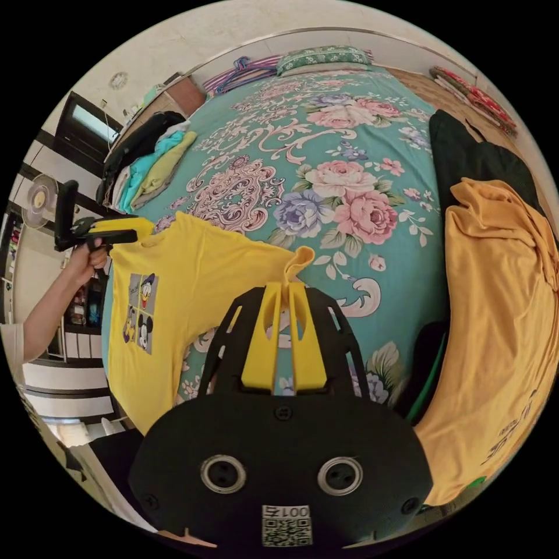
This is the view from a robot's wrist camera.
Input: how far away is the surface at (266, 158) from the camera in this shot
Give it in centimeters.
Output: 26.5
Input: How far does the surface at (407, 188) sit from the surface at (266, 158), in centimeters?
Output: 25.5
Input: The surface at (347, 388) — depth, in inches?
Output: 2.2
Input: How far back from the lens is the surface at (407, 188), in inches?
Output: 6.8
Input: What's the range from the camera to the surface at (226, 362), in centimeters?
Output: 6.6
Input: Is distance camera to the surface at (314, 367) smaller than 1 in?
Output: No.
